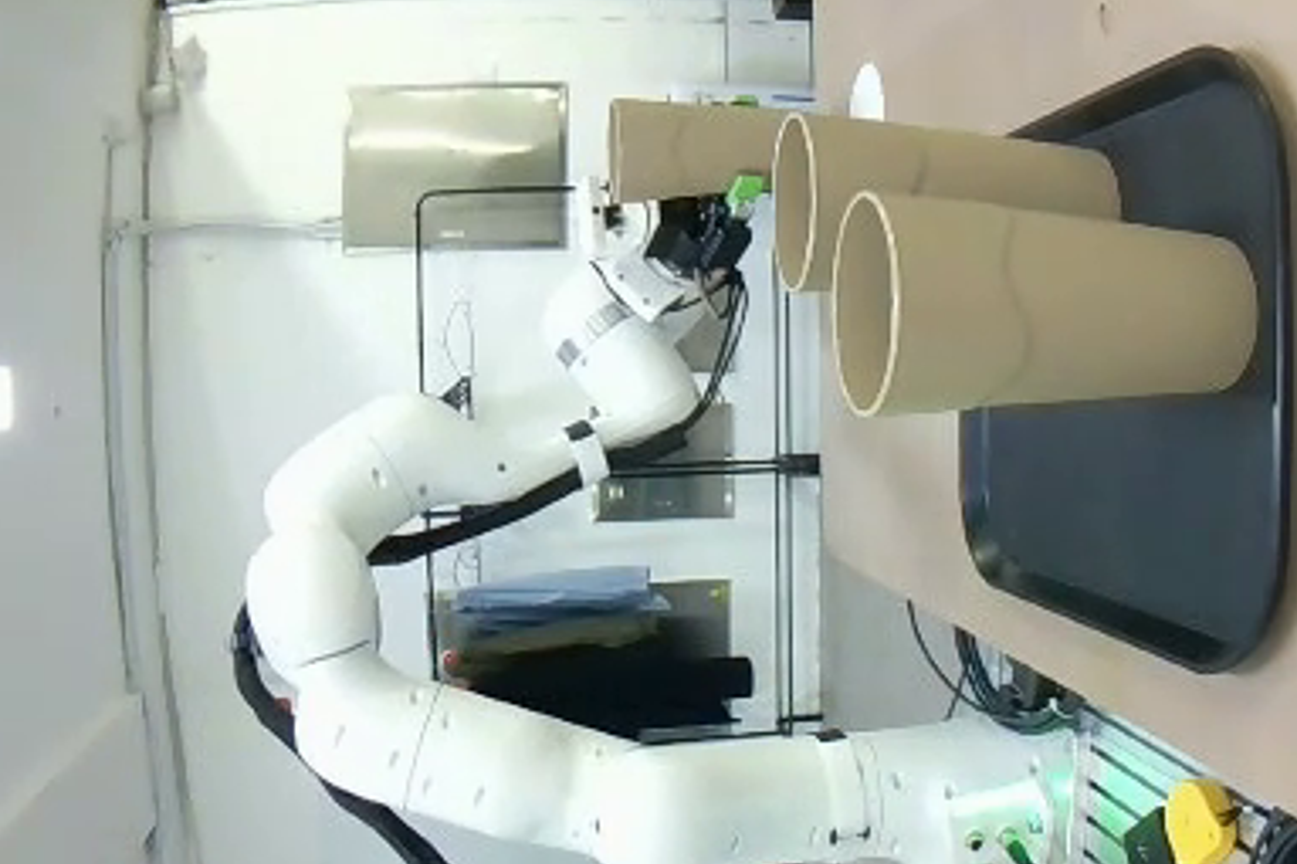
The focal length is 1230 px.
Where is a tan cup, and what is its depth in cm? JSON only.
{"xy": [970, 303], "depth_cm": 42.5}
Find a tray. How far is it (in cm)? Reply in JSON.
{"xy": [1122, 513], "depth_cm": 58.6}
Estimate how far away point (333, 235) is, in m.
4.01
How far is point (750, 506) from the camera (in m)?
4.28
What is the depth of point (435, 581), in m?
4.10
